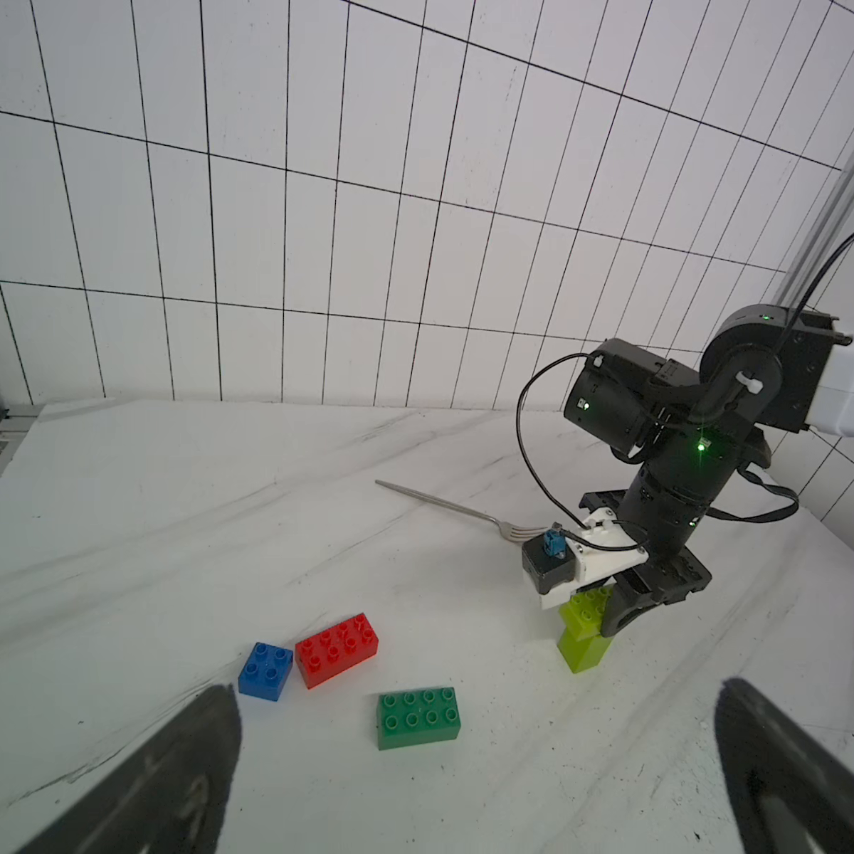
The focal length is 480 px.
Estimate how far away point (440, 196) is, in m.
0.623
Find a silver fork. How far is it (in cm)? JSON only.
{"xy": [506, 531], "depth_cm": 56.9}
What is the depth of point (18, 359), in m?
0.573
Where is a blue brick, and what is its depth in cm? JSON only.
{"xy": [268, 665], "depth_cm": 37.7}
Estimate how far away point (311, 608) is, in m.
0.436
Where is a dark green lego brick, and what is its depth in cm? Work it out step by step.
Location: (415, 716)
Edges: (377, 722), (457, 710)
Span in the image = sqrt((457 - 377)^2 + (722 - 710)^2) = 81 px
Real span: about 6.3 cm
Depth = focal length * real span / span in the image = 480 * 6.3 / 81 = 37.3 cm
